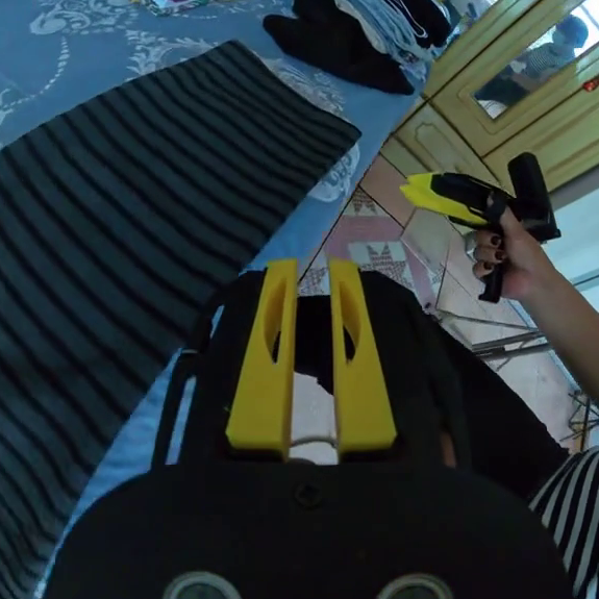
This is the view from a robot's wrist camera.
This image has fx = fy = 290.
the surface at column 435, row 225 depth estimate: 174.3 centimetres
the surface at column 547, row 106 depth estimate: 88.6 centimetres
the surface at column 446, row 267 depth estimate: 169.6 centimetres
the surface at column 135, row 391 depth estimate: 23.9 centimetres
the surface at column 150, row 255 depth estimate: 29.0 centimetres
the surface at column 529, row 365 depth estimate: 196.5 centimetres
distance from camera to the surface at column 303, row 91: 54.5 centimetres
